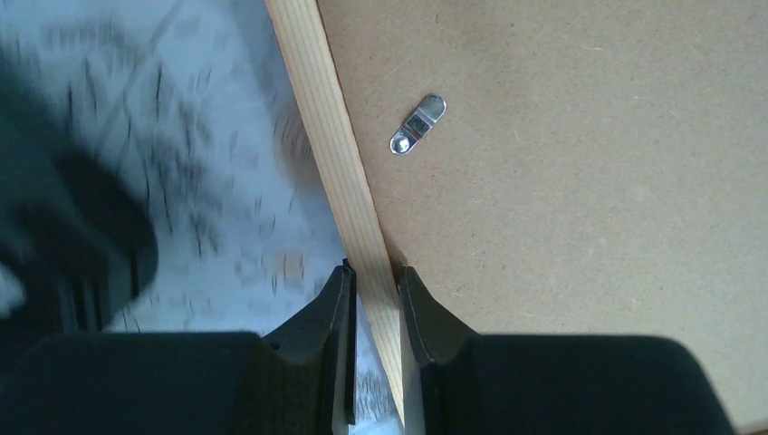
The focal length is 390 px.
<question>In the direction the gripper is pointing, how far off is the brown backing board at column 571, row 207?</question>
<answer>Around 19 millimetres</answer>
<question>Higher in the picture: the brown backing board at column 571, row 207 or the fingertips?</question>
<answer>The brown backing board at column 571, row 207</answer>
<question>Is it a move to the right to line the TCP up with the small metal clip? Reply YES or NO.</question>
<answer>YES</answer>
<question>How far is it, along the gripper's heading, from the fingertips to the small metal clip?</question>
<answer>Around 33 millimetres</answer>
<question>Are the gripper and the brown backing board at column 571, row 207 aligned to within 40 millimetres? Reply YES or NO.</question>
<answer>NO</answer>
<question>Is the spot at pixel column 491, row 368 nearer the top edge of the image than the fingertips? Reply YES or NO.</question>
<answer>NO</answer>
